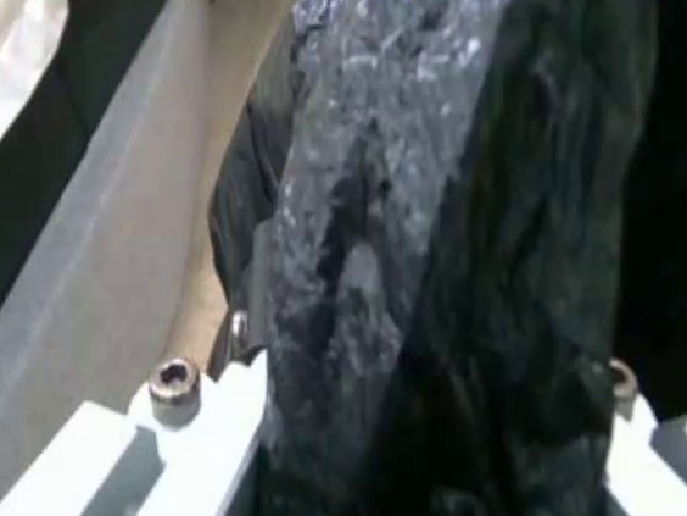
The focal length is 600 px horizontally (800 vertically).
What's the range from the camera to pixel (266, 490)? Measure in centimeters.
approximately 7.8 centimeters
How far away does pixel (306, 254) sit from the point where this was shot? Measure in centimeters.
approximately 7.1 centimeters
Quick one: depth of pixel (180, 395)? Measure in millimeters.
approximately 90 millimeters
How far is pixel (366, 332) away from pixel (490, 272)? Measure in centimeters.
approximately 1.4 centimeters
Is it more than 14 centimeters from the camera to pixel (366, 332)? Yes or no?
no
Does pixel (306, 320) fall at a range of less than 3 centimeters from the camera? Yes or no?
no
